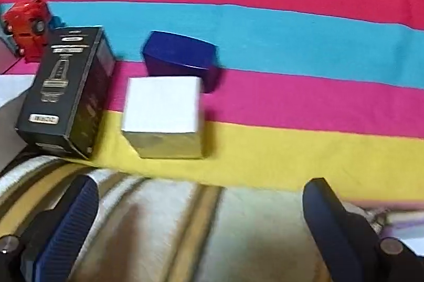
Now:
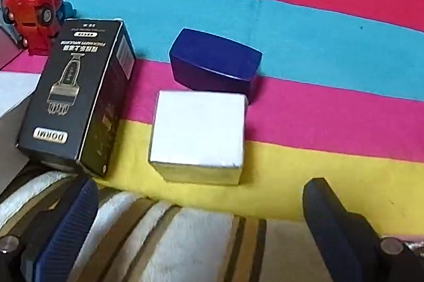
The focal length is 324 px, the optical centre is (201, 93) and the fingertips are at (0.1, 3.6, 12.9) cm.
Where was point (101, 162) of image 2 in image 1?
[87, 143]
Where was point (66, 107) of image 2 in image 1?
[56, 96]
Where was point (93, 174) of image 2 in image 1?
[80, 153]
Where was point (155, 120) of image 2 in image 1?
[127, 101]
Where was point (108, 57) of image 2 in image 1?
[91, 56]
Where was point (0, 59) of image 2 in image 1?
[1, 66]
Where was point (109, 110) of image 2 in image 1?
[93, 101]
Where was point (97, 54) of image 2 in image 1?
[82, 54]
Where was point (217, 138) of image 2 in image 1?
[176, 112]
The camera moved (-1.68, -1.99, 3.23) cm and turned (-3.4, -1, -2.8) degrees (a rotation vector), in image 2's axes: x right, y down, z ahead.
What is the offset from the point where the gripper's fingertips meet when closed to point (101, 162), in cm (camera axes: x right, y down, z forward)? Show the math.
In image 1: (87, 143)
Lens distortion: small
Without the rotation = (87, 143) rotated by (3.4, 1, 2.8) degrees = (92, 118)
Disparity in y = 118 - 162 = -44 px
Pixels from centre = 118 - 93 = 25 px
Depth = (focal length * move down - pixels from centre * move ahead) / disparity = (324 * (-1.99) - 25 * 3.23) / (-44) = (-644.76 - 80.75) / (-44) = -725.51 / (-44) = 16.5 cm
Right of the camera: about -5.3 cm
Down from the camera: about 3.7 cm
From the fingertips = (right, down, depth) - fingertips = (-5.3, 3.7, 16.5) - (0.1, 3.6, 12.9) = (-5.4, 0.1, 3.6) cm
Between the fingers? no
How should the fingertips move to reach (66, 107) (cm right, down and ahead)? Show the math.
In image 1: (56, 96)
Lens distortion: large, but it mostly cancels out here
Without the rotation = (56, 96) rotated by (3.4, 1, 2.8) degrees = (63, 70)
Disparity in y = 70 - 107 = -37 px
Pixels from centre = 70 - 93 = -23 px
Depth = (focal length * move down - pixels from centre * move ahead) / disparity = (324 * (-1.99) - (-23) * 3.23) / (-37) = (-644.76 - (-74.29)) / (-37) = -570.47 / (-37) = 15.4 cm
Right of the camera: about -6.8 cm
Down from the camera: about 0.7 cm
From the fingertips = (right, down, depth) - fingertips = (-6.8, 0.7, 15.4) - (0.1, 3.6, 12.9) = (-6.9, -2.9, 2.5) cm
Between the fingers? no
